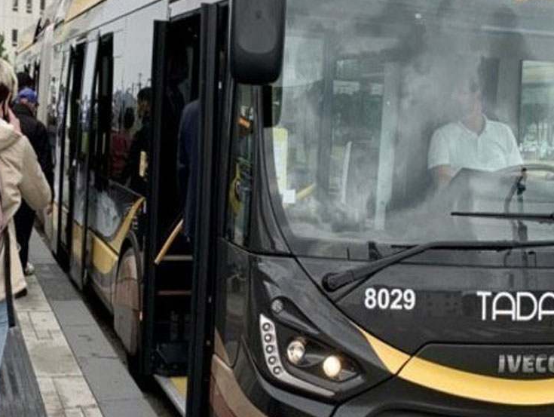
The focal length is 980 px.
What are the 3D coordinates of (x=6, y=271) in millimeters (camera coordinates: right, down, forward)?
(-1080, 253, 3893)

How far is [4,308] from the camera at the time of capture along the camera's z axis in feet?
12.9

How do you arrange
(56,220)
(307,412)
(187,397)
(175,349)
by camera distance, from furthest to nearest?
1. (56,220)
2. (175,349)
3. (187,397)
4. (307,412)

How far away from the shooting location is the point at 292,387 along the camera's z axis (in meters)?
3.82

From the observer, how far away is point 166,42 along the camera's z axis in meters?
5.44

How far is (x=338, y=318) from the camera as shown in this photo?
382cm

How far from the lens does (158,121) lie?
5.44 metres

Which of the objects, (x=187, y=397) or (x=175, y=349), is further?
(x=175, y=349)

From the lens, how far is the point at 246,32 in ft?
12.2

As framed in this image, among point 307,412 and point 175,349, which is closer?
point 307,412

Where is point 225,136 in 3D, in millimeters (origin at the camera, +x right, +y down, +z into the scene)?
(-225, -315, 4293)

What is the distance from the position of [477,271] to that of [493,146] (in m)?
0.55

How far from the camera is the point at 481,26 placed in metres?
4.15

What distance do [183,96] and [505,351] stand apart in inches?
97.8

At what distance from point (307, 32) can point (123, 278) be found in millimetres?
2957

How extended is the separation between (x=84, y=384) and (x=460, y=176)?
3120 mm

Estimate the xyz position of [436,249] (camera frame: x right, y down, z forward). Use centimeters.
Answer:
(63, 16, 391)

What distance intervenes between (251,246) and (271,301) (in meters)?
0.27

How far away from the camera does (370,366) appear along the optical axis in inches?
149

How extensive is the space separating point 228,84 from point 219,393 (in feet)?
4.42

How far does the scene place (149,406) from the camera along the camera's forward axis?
5865 millimetres

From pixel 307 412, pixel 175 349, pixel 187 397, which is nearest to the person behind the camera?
pixel 307 412

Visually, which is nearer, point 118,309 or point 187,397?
point 187,397
